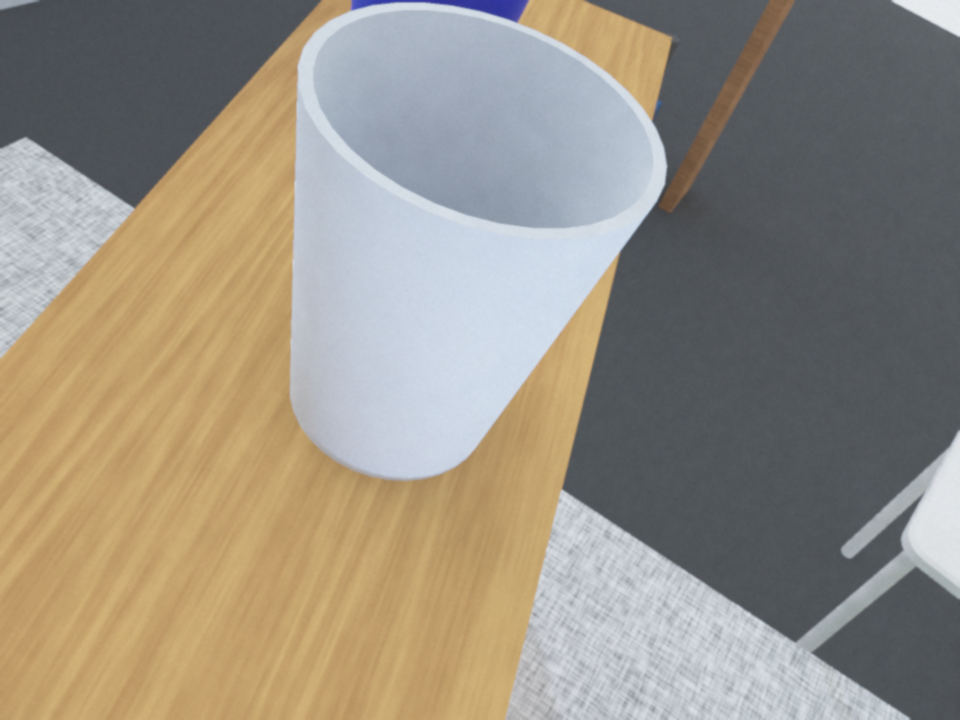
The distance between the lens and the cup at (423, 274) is 7.5 in.
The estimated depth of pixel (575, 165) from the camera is 9.5 in.
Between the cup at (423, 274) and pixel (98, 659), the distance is 4.3 in.
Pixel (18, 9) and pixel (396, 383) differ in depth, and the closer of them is pixel (396, 383).
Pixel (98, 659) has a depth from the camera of 8.2 in.
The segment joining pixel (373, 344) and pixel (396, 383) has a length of 0.5 in.
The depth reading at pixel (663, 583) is 33.8 in.
